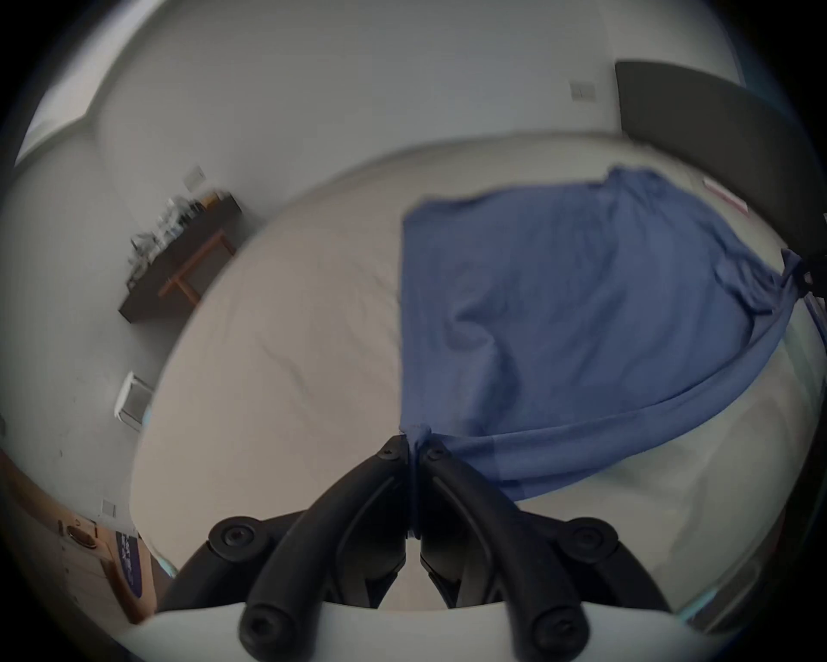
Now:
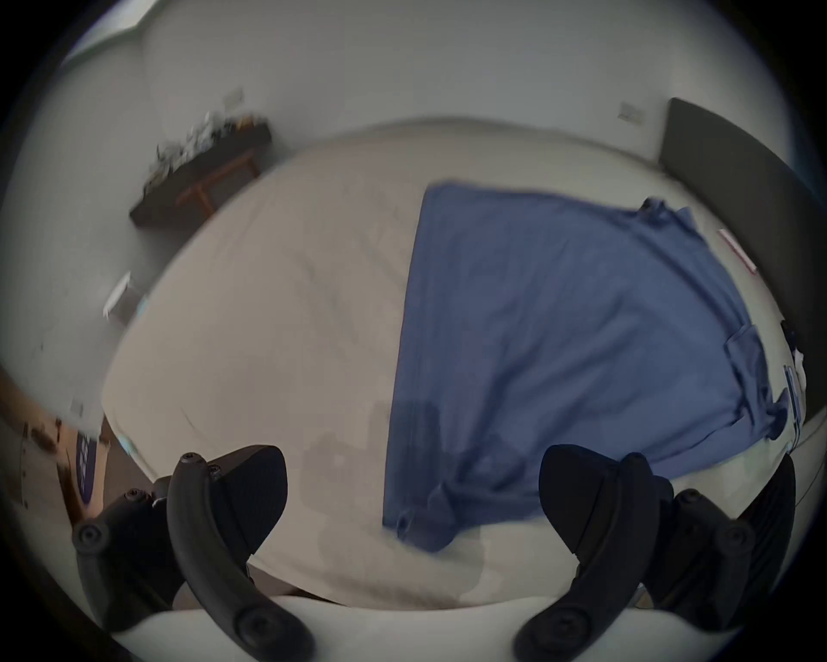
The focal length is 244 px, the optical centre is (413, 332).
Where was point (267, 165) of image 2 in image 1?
[242, 239]
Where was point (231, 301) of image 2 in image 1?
[228, 416]
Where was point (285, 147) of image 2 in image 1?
[256, 217]
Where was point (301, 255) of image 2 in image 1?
[286, 355]
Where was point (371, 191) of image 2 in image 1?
[345, 258]
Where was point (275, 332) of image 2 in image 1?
[278, 455]
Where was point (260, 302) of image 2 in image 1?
[255, 418]
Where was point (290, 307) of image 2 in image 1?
[286, 424]
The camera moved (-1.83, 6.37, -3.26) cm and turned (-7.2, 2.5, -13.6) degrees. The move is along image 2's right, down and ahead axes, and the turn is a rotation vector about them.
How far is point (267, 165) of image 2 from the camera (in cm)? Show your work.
In image 1: (242, 239)
Lens distortion: too large to triangulate
Depth ≈ 112.9 cm
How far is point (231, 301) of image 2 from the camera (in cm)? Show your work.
In image 1: (228, 416)
Lens distortion: too large to triangulate
Depth ≈ 29.1 cm
